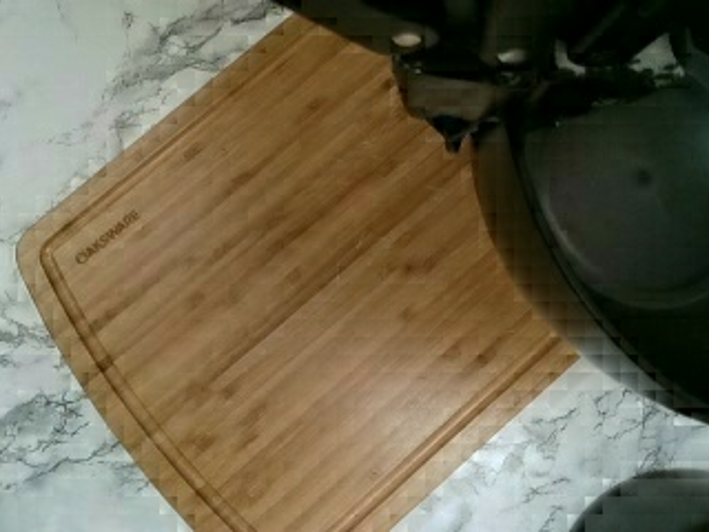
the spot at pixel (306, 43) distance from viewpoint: 46.7 centimetres.
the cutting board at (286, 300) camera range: 43.4 centimetres.
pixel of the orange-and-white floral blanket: Not in view.
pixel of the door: Door not visible.
